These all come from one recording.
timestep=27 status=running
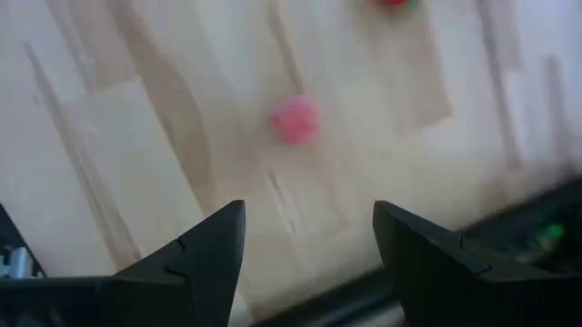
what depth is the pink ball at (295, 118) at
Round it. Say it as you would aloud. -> Eighteen centimetres
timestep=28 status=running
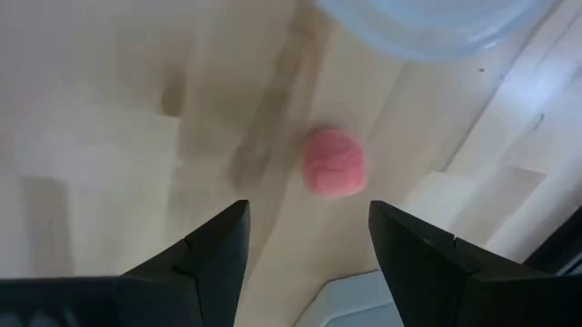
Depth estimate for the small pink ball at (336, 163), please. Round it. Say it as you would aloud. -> Thirteen centimetres
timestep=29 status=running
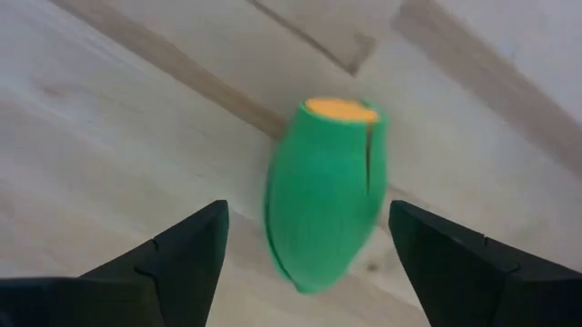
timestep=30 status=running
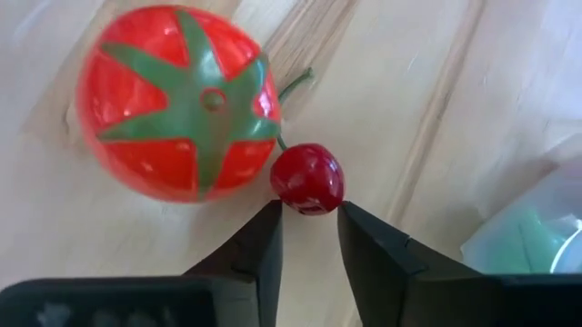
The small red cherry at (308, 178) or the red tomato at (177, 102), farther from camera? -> The small red cherry
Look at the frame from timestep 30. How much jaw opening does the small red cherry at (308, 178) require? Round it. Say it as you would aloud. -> Three centimetres
